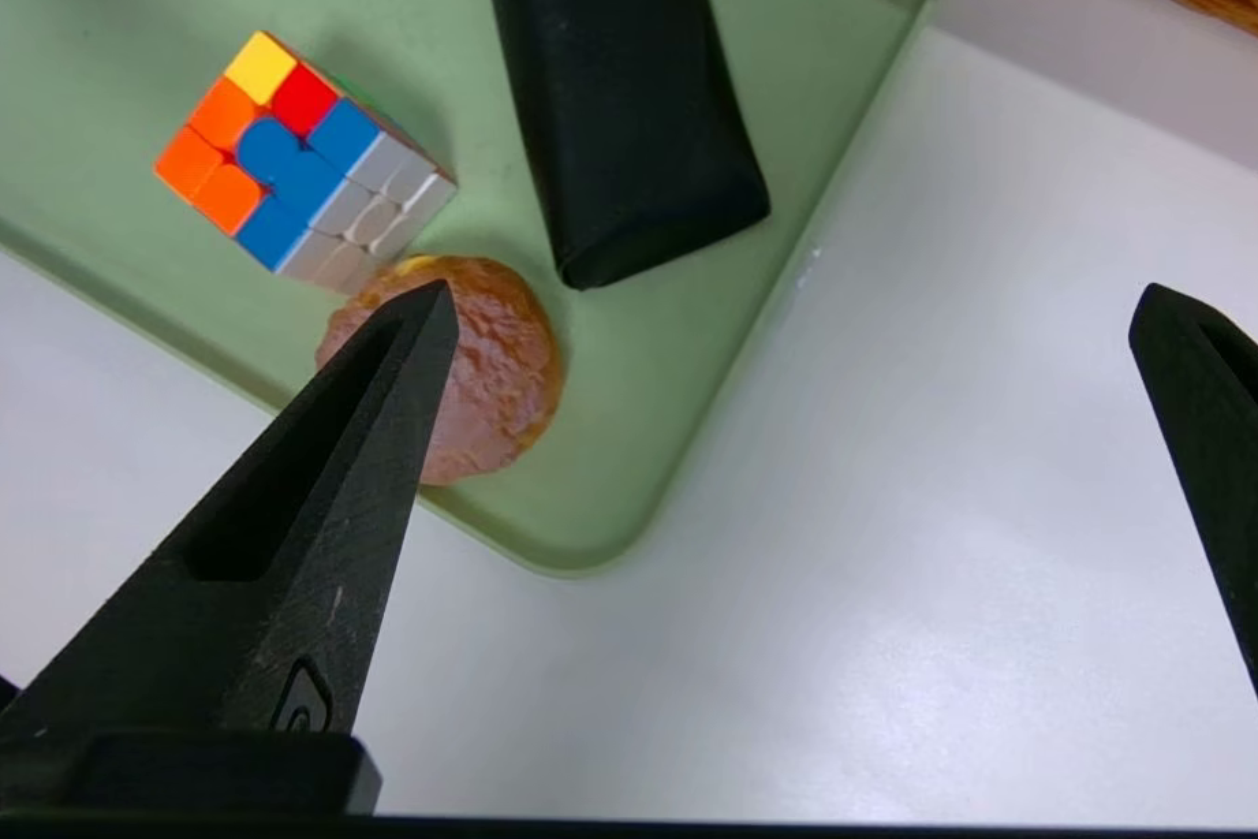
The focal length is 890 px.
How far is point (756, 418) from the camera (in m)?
0.301
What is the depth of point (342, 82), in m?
0.325
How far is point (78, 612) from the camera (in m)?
0.327
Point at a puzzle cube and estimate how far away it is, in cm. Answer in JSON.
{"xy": [303, 174], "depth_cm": 26.6}
